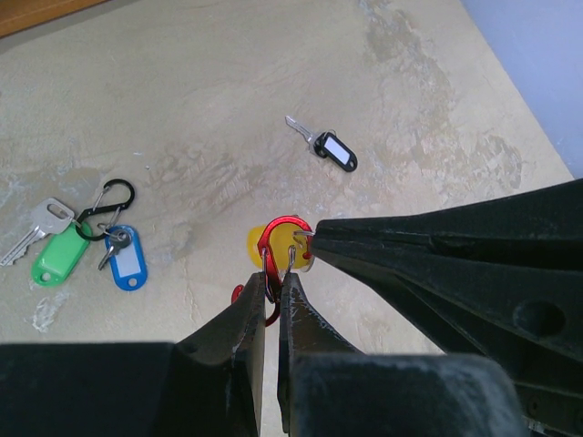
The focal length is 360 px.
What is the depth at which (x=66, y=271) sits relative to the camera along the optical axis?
24.1 centimetres

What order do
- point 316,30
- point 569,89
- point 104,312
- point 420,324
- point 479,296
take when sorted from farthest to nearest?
point 569,89 → point 316,30 → point 104,312 → point 420,324 → point 479,296

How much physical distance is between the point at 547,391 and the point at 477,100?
0.42m

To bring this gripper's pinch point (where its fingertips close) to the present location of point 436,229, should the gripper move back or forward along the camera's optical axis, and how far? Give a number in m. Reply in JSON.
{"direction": "back", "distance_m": 0.046}

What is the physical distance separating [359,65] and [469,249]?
33.0cm

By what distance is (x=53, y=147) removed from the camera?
253mm

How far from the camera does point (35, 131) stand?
0.820 feet

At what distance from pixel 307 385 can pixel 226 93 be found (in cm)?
31.5

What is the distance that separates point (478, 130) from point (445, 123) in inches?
2.13

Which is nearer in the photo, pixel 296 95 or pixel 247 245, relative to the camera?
pixel 247 245

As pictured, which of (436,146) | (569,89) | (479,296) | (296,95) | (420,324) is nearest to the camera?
(479,296)

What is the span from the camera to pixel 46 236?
0.24 m

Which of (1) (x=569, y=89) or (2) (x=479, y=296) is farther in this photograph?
(1) (x=569, y=89)

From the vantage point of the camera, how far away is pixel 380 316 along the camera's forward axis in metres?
0.34

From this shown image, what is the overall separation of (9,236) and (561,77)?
2.018 ft

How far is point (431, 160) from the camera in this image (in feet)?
1.29

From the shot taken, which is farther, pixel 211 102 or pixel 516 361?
pixel 211 102

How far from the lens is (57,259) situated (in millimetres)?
240

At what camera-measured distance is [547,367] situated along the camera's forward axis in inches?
3.84

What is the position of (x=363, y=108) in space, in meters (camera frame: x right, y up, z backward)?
(0.070, 0.117, -0.368)

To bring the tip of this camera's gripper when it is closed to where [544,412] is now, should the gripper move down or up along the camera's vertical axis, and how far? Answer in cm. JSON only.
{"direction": "down", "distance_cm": 3.0}

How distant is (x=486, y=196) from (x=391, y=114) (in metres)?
0.16

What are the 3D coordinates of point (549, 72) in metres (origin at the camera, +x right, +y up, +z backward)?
(0.335, 0.197, -0.462)

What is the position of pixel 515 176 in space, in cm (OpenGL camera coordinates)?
(27.8, 5.8, -44.6)

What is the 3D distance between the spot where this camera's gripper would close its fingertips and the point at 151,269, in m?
0.15

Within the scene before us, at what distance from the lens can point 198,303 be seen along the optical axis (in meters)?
0.27

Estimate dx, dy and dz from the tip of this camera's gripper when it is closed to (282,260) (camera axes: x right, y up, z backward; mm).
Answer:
(2, 8, -4)
